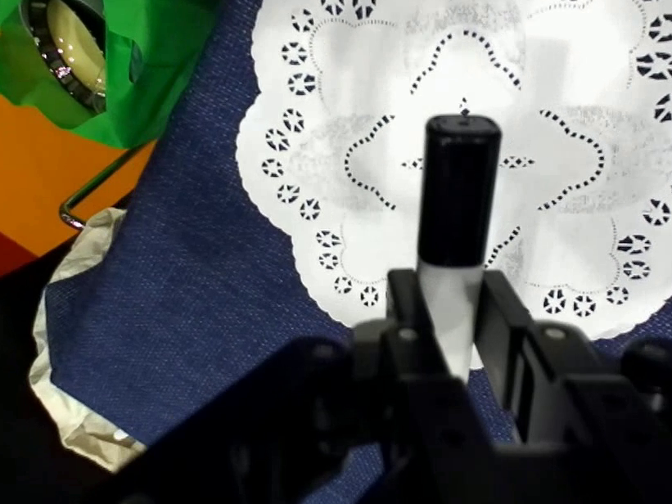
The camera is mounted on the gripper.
[INFO] nearer to lens (the marker at (458, 192) / the point at (35, 140)): marker at (458, 192)
[INFO] real distance the point at (124, 338) to the marker at (458, 192) (mm): 340
[INFO] depth at the point at (300, 103) (mm): 300
